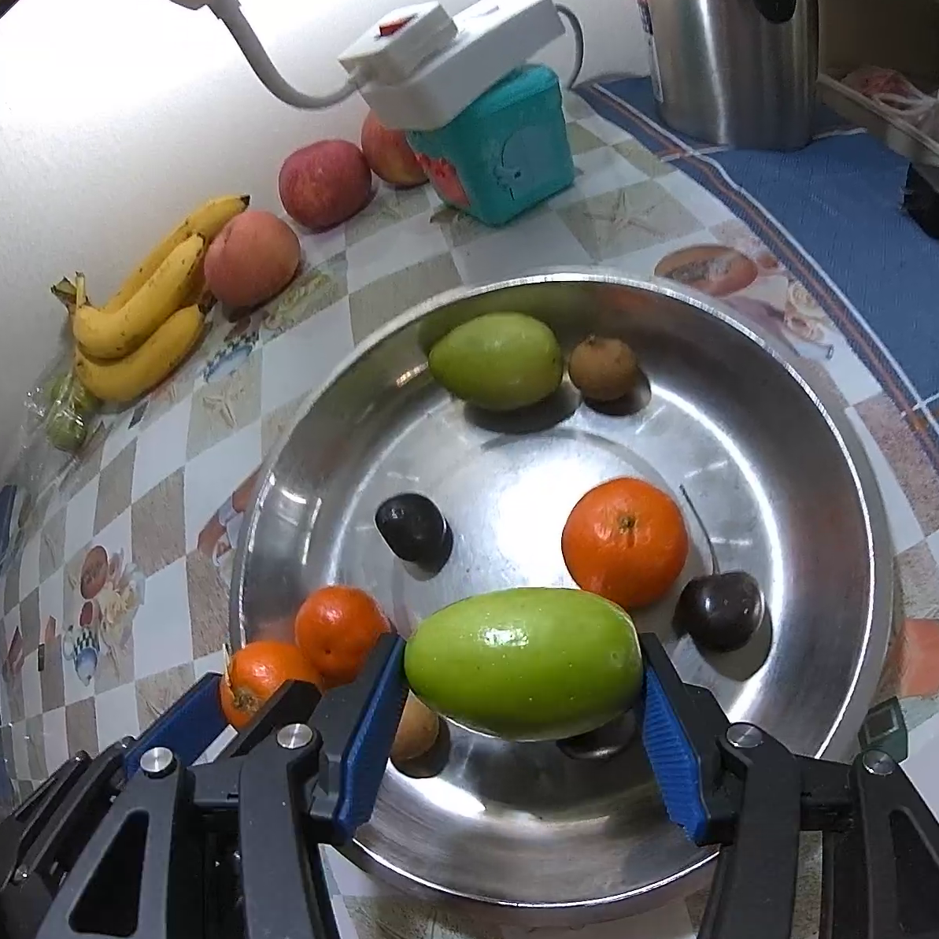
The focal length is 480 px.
length the oval green fruit @ x=530, y=662 please Approximately 2.1 inches
